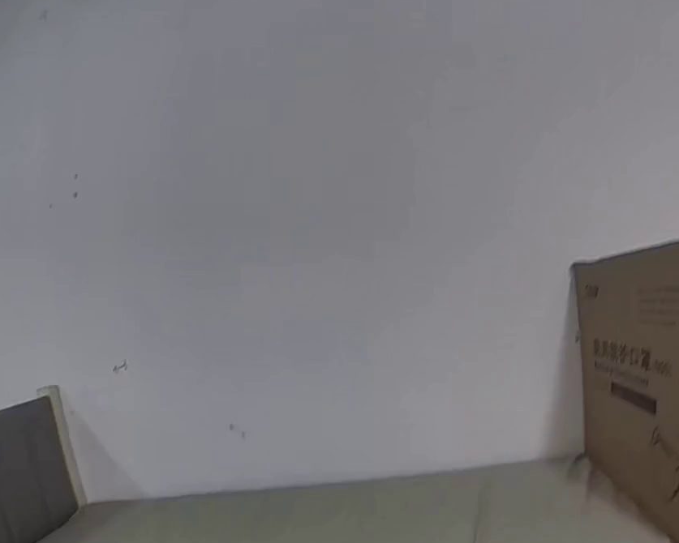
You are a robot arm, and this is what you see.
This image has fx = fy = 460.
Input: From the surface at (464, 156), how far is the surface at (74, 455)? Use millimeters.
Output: 1410
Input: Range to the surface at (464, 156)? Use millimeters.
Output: 1132
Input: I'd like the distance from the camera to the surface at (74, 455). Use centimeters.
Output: 121.6
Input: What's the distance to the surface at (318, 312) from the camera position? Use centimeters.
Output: 115.5
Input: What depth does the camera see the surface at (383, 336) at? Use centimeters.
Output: 112.7
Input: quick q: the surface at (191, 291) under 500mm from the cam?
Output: No
